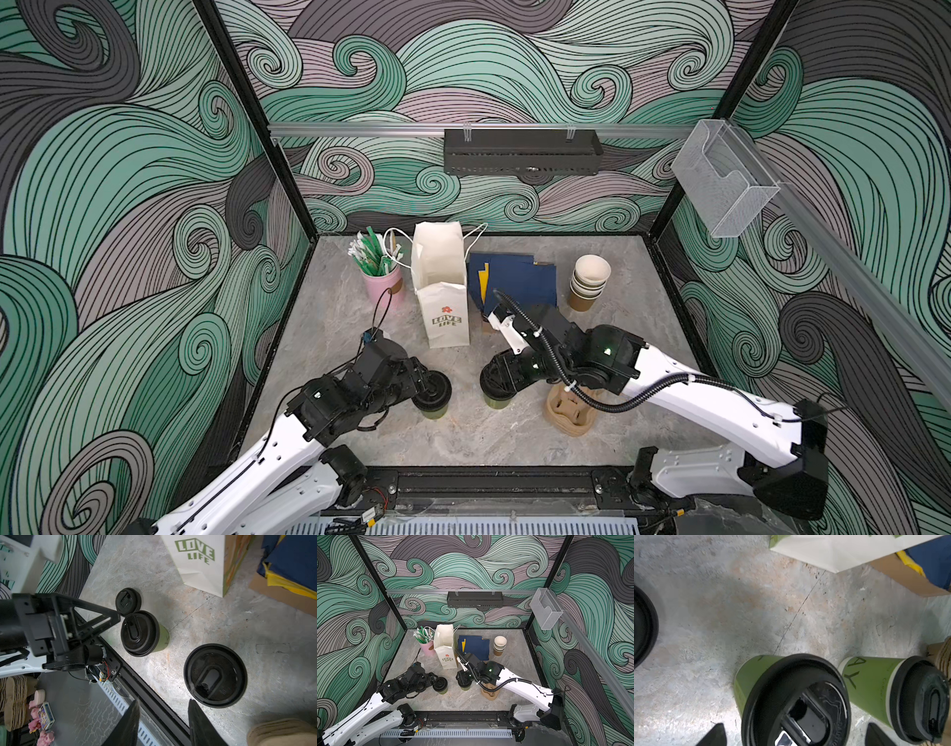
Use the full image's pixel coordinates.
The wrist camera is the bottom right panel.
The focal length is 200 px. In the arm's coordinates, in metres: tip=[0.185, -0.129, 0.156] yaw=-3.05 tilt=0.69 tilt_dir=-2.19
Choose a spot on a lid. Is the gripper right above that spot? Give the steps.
Lid: pixel (792, 727)
Going straight down, the gripper lands at: (770, 710)
Gap right in the image: about 0.014 m
Gap up in the image: about -0.011 m
Image right, in the arm's axes = (cos(yaw), sin(yaw)) = (cos(-3.05), sin(-3.05)) = (-0.996, -0.091)
Image up, in the arm's axes = (-sin(yaw), cos(yaw)) = (0.091, -0.996)
Move = gap right * image right + gap up * image up = 0.014 * (-0.996, -0.091) + (-0.011) * (0.091, -0.996) = (-0.015, 0.010) m
Goal = tip + move = (0.185, -0.129) + (-0.015, 0.010) = (0.170, -0.119) m
Distance to move = sqrt((-0.015)^2 + 0.010^2) = 0.018 m
Lined up (within 0.02 m)? 0.018 < 0.02, so yes
